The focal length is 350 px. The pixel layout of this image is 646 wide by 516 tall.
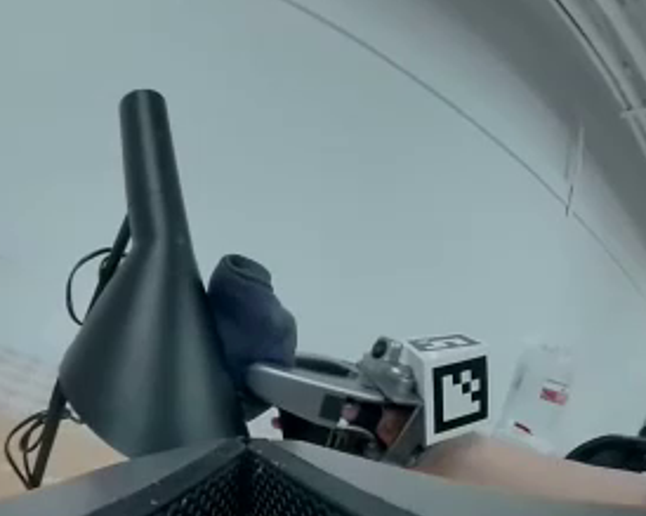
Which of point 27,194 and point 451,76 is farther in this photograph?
point 451,76

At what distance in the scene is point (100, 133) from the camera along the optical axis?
86.3cm

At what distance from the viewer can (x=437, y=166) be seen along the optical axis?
1476 millimetres

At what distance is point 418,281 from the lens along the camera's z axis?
1.42 metres

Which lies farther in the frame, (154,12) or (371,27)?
(371,27)

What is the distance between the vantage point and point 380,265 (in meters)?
1.33

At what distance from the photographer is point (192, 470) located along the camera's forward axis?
82 mm

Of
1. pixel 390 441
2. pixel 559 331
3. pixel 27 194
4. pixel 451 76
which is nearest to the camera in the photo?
pixel 390 441

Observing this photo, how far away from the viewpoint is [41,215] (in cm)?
78.5

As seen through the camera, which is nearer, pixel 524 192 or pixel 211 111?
pixel 211 111

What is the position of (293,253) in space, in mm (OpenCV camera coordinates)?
(-94, -15, 1159)

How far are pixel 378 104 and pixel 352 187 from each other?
35.9cm

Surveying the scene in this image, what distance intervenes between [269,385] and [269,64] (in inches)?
45.26

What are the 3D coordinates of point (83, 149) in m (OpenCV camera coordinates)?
(-0.666, -0.318, 0.841)

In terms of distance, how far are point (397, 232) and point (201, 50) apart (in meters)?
0.94

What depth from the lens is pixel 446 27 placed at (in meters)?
1.54

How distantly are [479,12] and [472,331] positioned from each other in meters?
1.62

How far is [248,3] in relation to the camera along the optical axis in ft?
3.54

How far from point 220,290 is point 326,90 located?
1143 mm

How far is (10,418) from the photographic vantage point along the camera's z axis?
452 millimetres

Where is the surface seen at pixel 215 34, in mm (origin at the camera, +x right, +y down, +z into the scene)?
(-324, -745, 1024)

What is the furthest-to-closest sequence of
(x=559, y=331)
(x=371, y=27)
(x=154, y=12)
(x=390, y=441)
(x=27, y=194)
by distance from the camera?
(x=559, y=331), (x=371, y=27), (x=154, y=12), (x=27, y=194), (x=390, y=441)

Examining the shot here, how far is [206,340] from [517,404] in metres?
1.96
